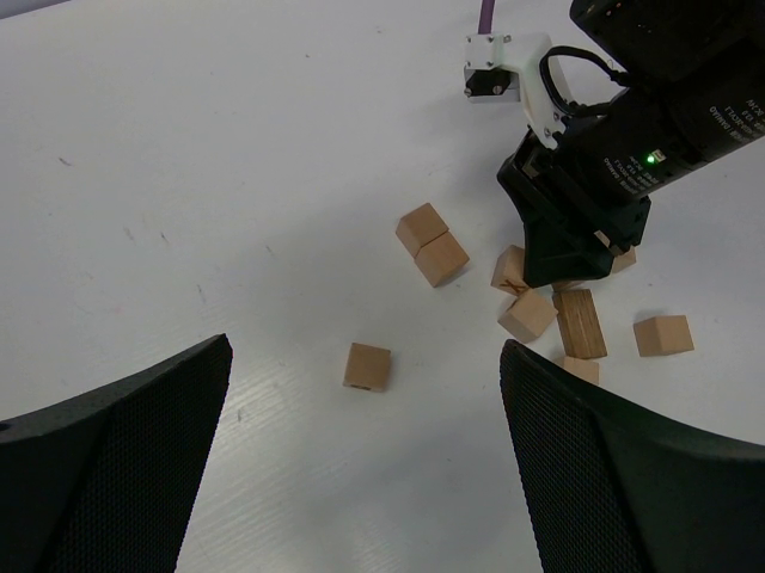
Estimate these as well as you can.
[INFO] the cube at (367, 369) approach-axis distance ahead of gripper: 9 centimeters
